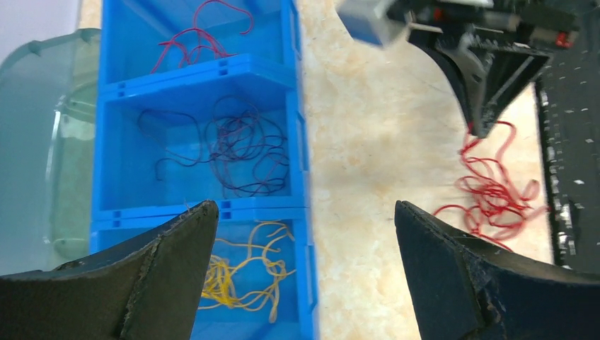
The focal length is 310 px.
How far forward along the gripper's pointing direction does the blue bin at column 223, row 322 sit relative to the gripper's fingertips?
2.1 centimetres.
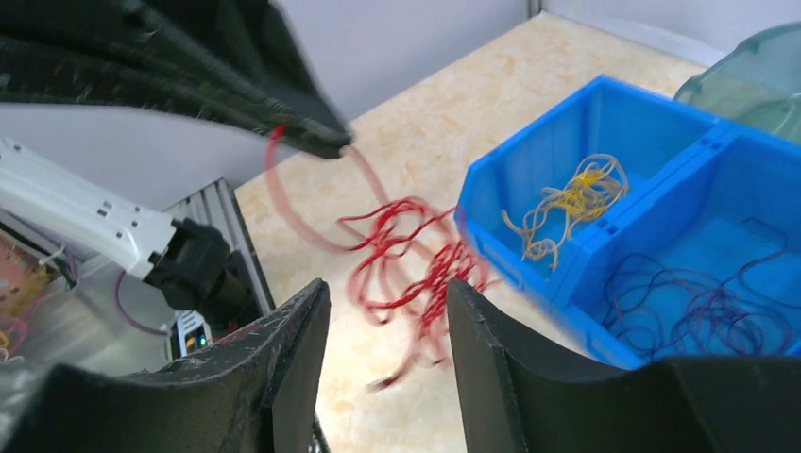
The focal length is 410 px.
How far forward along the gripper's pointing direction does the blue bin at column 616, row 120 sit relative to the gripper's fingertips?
33.0 centimetres.
